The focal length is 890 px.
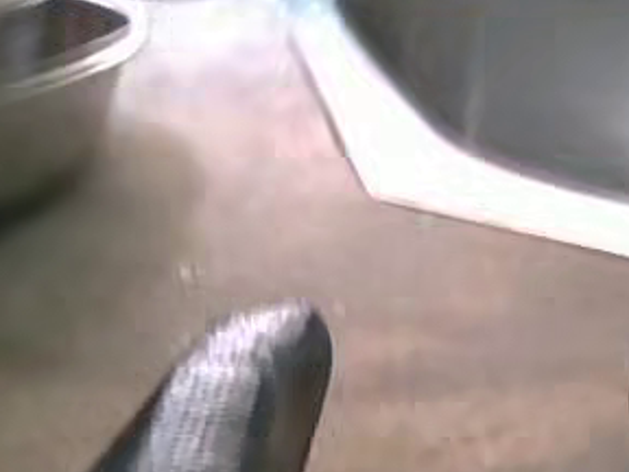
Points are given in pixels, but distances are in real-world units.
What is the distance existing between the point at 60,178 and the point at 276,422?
0.16 metres

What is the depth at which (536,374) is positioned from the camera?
0.450 ft

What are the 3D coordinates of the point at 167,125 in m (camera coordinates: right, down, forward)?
(-0.042, -0.032, 0.267)

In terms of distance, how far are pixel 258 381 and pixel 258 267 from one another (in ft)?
0.31

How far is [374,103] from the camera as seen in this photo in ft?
0.93

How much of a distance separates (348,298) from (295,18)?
0.27m

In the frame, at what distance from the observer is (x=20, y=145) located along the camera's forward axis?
196 mm

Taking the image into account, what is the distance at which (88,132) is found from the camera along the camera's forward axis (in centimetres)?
22.3

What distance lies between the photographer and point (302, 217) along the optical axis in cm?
20.0

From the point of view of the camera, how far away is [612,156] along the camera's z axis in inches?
25.43

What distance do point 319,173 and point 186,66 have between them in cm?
12.8

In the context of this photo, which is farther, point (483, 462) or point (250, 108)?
point (250, 108)

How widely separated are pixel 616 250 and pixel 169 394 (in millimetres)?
122

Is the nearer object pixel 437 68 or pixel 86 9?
pixel 86 9

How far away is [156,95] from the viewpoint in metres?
0.30

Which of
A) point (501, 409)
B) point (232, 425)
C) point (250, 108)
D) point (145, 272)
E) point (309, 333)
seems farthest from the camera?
point (250, 108)

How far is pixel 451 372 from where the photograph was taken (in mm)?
138

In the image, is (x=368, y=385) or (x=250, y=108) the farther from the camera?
(x=250, y=108)

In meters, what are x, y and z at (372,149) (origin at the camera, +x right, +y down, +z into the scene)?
(0.016, -0.024, 0.240)

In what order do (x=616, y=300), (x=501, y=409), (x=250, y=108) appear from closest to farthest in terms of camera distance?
(x=501, y=409)
(x=616, y=300)
(x=250, y=108)

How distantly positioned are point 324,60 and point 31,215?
158 millimetres

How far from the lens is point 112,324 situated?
159 millimetres

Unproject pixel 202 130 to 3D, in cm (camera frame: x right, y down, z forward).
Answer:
(-3.2, -3.1, 26.4)
